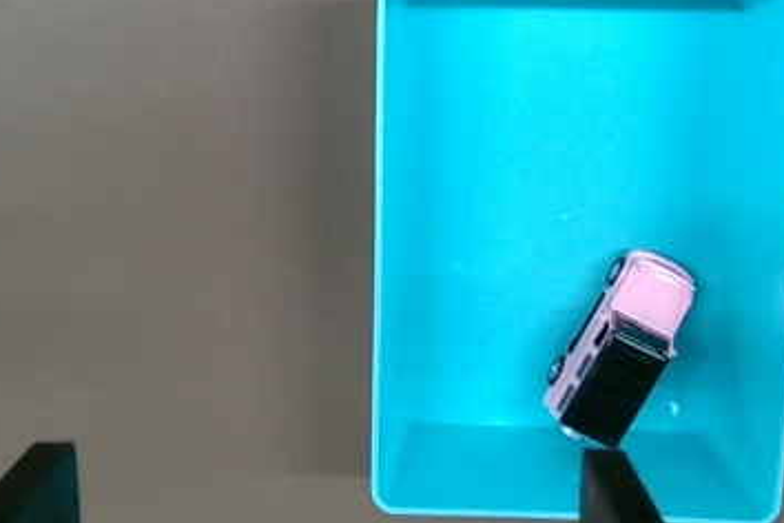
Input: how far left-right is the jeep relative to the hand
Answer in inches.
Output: Probably 6.1 inches right.
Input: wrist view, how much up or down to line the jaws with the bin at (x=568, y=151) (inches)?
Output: Roughly 0.5 inches up.
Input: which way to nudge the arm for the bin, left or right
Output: Right, I think.
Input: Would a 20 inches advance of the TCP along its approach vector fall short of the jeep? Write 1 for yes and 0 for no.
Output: 0
